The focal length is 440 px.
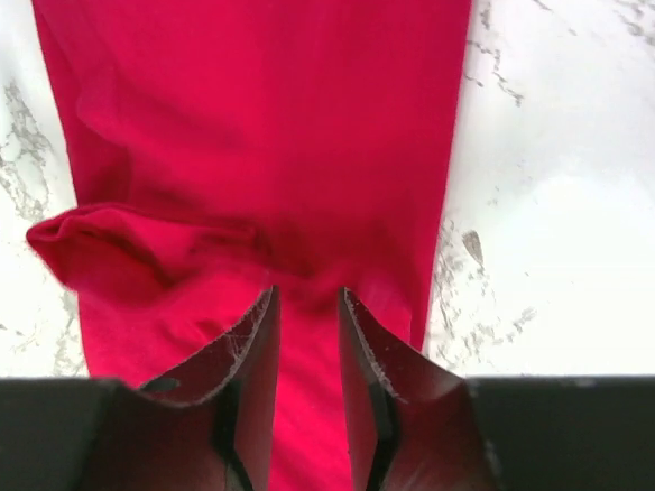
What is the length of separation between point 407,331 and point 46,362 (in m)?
0.286

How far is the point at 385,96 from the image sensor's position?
18.4 cm

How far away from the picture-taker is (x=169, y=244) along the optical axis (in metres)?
0.217

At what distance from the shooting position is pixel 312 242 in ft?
0.699

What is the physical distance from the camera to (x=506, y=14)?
0.538 ft

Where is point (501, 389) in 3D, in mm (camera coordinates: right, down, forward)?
(13, 11, 34)

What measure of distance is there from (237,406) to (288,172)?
15.1 centimetres

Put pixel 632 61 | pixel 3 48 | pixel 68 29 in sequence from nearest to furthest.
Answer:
1. pixel 632 61
2. pixel 68 29
3. pixel 3 48

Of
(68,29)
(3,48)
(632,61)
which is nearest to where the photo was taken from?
(632,61)

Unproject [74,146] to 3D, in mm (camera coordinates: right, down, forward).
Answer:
(-145, -57, 244)

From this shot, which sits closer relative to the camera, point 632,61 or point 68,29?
point 632,61

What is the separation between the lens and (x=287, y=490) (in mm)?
252

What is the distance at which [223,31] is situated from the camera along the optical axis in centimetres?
19.7

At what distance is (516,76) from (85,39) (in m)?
0.209

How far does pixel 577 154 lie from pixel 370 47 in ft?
0.300

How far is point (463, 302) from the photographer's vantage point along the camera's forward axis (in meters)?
0.204

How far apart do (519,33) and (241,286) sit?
162 mm

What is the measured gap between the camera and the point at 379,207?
0.653 ft

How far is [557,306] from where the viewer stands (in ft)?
0.625

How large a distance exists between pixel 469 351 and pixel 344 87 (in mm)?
134

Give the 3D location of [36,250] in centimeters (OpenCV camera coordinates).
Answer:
(-15.0, 0.3, 22.0)

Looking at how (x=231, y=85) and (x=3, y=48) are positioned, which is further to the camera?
(x=3, y=48)

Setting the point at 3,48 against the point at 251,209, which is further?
the point at 3,48
